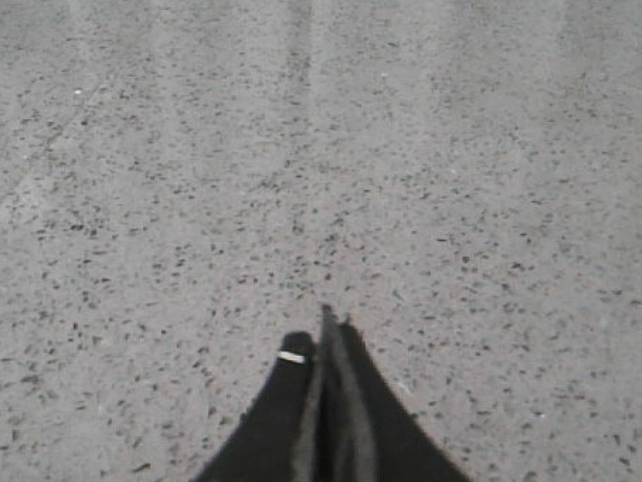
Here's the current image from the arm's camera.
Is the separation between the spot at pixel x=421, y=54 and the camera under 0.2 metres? no
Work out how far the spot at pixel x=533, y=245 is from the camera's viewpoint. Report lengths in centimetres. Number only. 22.1
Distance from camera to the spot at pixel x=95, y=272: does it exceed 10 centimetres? yes
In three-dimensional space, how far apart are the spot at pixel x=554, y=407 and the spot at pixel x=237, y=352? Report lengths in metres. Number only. 0.079
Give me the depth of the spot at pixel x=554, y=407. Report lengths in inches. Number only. 6.8
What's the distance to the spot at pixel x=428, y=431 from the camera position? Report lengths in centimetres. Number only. 16.7
